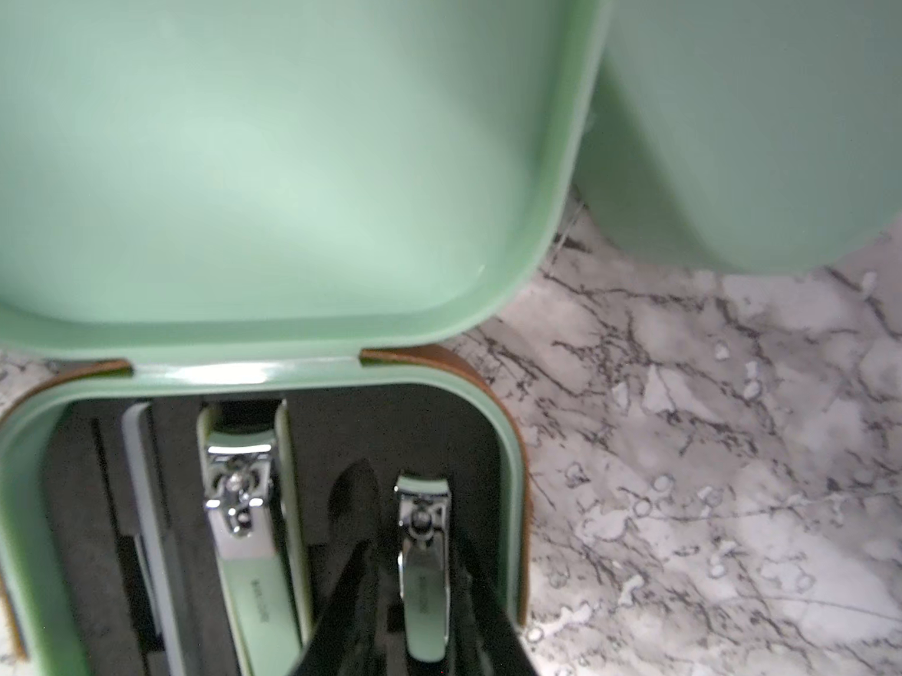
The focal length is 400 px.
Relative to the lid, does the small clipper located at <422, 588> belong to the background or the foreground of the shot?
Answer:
the background
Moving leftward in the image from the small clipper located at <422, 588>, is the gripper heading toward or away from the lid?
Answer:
toward
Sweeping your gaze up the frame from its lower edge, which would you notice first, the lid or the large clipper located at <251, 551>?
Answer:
the large clipper
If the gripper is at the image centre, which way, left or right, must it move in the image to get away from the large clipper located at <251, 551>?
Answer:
right
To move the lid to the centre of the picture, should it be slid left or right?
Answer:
right
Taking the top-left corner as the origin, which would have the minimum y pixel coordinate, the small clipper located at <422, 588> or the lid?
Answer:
the lid
